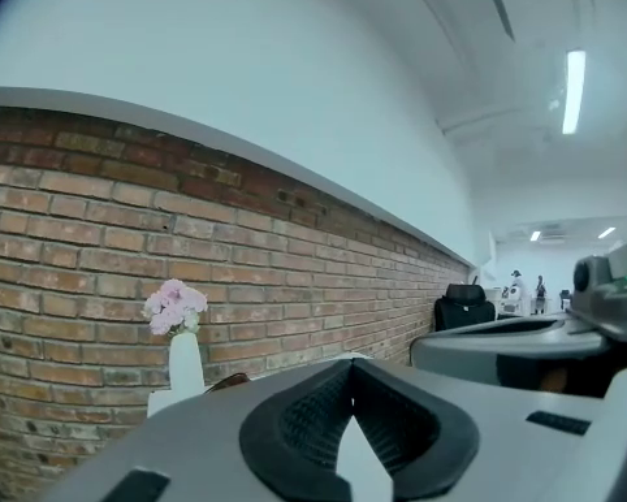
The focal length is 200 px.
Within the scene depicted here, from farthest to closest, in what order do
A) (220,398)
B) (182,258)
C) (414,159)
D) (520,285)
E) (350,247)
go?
(520,285) → (414,159) → (350,247) → (182,258) → (220,398)

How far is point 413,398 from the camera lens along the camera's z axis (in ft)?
0.18

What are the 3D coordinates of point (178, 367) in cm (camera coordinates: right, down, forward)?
(-29.1, 23.2, 34.1)

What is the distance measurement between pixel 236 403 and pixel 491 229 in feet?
12.01

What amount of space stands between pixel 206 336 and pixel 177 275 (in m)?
0.19

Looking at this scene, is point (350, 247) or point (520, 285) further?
point (520, 285)

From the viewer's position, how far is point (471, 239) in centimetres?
211.1

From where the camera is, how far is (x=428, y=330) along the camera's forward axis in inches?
54.26

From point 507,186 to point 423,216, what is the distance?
2688mm

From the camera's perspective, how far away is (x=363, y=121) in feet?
2.62

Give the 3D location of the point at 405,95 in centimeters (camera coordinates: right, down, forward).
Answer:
(62.4, -118.8, 116.2)

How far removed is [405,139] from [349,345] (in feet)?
4.03

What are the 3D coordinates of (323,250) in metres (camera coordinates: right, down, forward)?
(0.039, -0.003, 0.794)

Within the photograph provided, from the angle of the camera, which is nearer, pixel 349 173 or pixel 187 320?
pixel 187 320

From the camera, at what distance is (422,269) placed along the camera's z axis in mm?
1350

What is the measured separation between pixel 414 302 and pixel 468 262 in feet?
4.83

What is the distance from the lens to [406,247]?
3.981ft

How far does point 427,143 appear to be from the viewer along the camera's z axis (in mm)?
1305

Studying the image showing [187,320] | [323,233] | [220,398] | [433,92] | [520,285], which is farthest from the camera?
[520,285]

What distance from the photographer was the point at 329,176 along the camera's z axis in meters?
0.66

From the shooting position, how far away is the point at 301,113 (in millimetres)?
594

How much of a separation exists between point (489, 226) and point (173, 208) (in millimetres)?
3657

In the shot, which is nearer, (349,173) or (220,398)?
(220,398)
